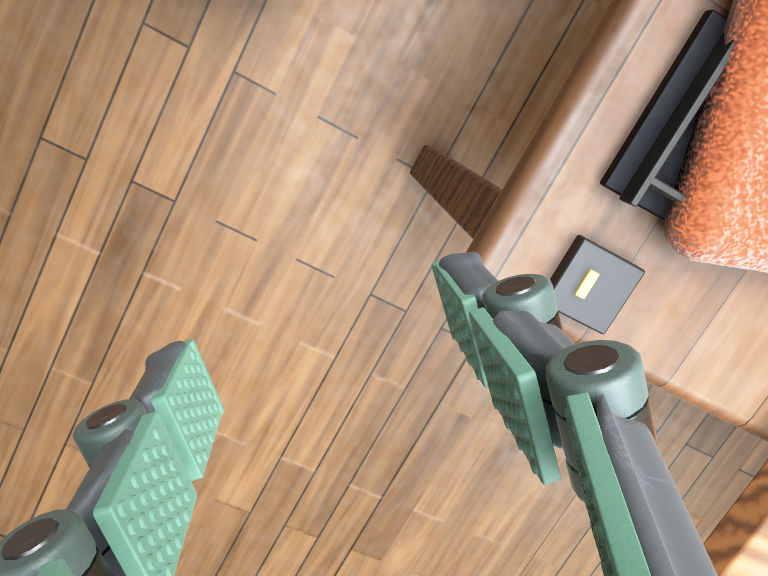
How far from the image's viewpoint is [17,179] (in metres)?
1.28

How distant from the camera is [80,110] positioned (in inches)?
49.25

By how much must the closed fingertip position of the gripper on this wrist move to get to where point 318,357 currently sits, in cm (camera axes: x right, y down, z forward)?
(-13.2, 13.5, 129.6)

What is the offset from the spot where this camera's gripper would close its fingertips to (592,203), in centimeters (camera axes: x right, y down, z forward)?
(22.2, -10.4, 48.3)

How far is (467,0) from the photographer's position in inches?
49.75

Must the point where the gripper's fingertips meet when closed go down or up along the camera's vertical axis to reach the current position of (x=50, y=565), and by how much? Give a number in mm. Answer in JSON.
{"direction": "down", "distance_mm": 23}

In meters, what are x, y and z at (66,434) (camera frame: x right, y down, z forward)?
(-0.706, 0.326, 1.458)

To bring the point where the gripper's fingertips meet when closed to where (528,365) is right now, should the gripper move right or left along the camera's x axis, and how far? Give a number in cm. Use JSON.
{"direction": "right", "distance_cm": 4.0}

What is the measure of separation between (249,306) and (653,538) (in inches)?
54.08

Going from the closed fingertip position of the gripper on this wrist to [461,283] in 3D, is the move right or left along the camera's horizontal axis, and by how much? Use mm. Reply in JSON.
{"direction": "right", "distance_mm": 33}

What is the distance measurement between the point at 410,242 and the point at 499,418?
491 mm

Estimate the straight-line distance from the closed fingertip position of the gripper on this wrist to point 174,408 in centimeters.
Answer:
3.8

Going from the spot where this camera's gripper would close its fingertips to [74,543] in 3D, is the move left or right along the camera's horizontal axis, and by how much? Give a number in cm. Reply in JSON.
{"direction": "left", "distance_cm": 3.7}

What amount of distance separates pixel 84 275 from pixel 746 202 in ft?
3.98

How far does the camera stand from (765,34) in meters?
0.55

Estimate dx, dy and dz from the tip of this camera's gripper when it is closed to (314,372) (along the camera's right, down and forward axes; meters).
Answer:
(-0.142, 0.170, 1.307)

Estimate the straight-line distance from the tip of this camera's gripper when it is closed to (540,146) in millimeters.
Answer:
522

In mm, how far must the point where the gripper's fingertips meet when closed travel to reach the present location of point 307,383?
1337

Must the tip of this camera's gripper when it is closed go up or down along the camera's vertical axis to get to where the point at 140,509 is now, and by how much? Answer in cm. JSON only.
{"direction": "down", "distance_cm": 2.1}

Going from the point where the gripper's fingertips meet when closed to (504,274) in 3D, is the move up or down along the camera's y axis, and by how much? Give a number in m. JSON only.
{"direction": "up", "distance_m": 0.034}
